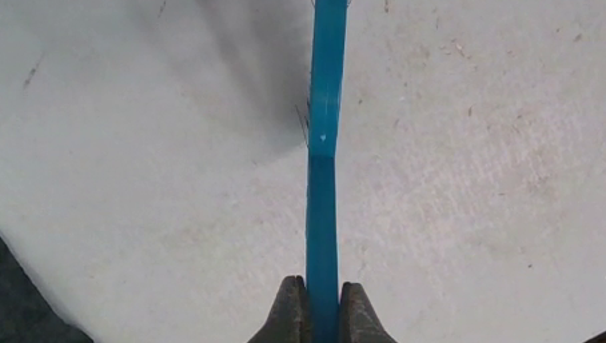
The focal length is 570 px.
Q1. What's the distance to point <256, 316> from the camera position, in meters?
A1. 0.287 m

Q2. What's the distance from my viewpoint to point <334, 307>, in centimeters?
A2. 11.8 cm

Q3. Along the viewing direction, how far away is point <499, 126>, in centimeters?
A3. 27.4 cm

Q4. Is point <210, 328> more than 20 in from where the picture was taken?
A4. no

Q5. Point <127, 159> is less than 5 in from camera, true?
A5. no

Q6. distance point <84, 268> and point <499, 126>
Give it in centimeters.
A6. 20.7 cm

